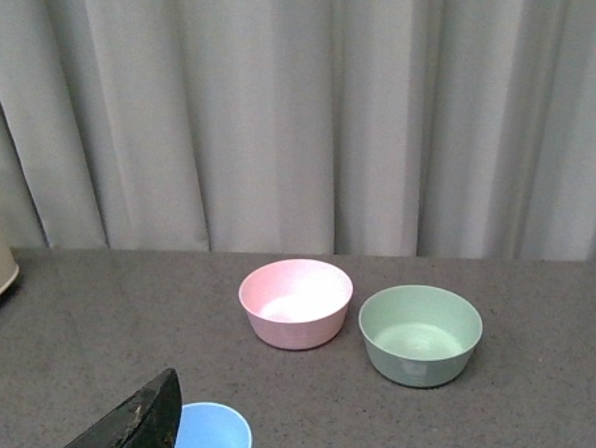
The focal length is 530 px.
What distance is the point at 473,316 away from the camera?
50.4cm

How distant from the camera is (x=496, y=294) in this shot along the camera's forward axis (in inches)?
24.12

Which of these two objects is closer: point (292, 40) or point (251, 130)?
point (292, 40)

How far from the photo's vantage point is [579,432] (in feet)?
1.367

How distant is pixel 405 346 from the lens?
1.727 feet

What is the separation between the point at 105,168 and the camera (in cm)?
71.4

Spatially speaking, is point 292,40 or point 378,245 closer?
point 292,40

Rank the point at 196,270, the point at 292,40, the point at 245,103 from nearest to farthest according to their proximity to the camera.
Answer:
the point at 292,40
the point at 245,103
the point at 196,270

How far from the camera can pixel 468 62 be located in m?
0.620

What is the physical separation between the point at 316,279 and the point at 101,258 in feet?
1.023

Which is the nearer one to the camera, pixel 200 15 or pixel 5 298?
pixel 200 15

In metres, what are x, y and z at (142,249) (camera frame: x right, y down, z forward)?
(-0.215, 0.036, 0.751)

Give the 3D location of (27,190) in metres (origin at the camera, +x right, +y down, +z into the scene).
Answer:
(-0.357, -0.042, 0.731)

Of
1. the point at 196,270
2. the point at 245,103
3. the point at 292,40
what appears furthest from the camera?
the point at 196,270

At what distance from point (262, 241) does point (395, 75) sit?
279 mm

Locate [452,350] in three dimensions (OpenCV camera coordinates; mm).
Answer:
(155, 128, 510)

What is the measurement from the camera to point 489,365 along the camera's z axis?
0.499 metres

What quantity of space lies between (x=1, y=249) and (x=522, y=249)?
2.198 feet

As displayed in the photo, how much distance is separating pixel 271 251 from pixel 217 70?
243 mm

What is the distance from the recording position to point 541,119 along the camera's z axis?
64.4cm

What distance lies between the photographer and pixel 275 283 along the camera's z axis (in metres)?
0.607

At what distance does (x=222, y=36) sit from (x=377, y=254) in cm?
33.4

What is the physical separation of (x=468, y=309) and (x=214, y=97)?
0.386 meters
